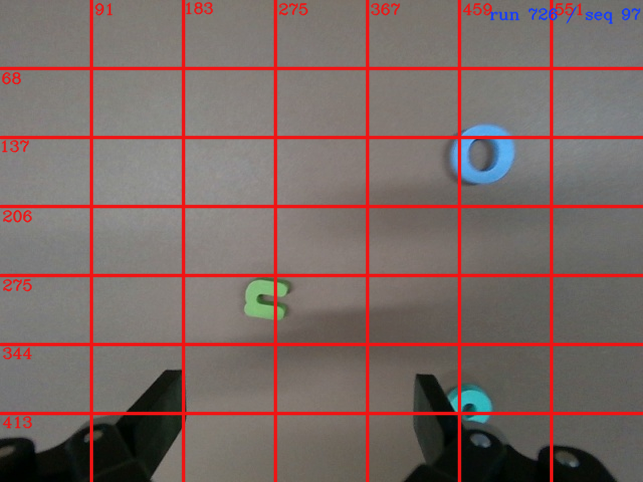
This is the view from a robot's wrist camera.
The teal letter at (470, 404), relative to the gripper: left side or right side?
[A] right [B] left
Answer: A
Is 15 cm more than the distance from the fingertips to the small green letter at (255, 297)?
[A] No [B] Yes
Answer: B
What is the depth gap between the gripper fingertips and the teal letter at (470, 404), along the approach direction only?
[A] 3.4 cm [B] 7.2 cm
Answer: B
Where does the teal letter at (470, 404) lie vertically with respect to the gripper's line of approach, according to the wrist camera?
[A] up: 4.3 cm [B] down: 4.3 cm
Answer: B
